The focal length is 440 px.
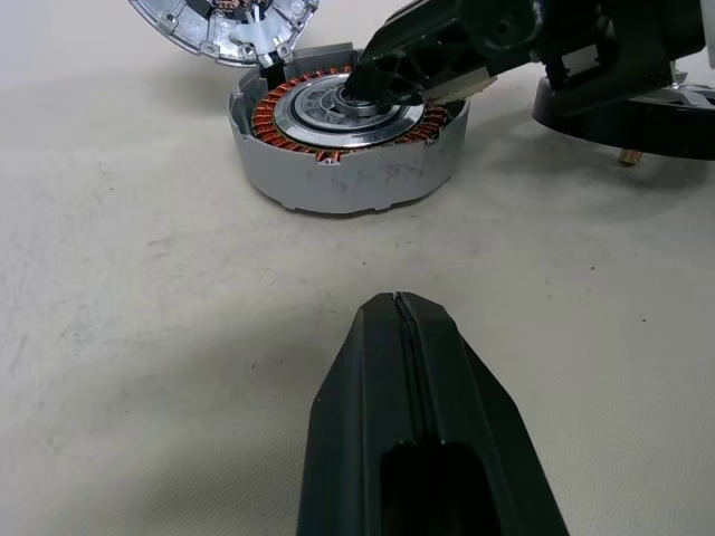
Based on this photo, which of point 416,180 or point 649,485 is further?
point 416,180

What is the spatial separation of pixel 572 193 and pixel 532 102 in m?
0.069

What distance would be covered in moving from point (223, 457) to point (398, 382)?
0.062 meters

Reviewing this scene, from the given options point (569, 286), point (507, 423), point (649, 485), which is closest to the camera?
point (507, 423)

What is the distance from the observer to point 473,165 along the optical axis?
181 mm

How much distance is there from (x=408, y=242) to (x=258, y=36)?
0.371 ft

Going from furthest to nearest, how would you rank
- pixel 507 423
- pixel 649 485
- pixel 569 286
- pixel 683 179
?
pixel 683 179 → pixel 569 286 → pixel 649 485 → pixel 507 423

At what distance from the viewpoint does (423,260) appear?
0.482ft

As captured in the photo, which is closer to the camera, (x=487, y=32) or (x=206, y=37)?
(x=487, y=32)

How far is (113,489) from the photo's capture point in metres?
0.101

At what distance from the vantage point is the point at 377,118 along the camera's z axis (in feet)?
0.537

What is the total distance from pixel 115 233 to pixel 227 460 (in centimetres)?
9.8

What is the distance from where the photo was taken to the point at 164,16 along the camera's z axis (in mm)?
165

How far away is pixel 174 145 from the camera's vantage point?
0.198m

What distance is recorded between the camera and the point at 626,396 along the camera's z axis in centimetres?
11.3

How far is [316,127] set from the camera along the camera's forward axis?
162mm

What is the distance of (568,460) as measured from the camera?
0.339 ft

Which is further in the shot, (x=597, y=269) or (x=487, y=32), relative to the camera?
(x=597, y=269)

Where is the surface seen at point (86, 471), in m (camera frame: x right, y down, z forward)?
(-0.065, 0.048, 0.104)

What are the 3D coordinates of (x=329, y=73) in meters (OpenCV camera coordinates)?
(-0.013, -0.088, 0.194)

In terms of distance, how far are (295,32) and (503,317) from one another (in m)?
0.157

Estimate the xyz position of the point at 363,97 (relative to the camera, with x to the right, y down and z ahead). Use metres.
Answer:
(0.002, -0.064, 0.162)
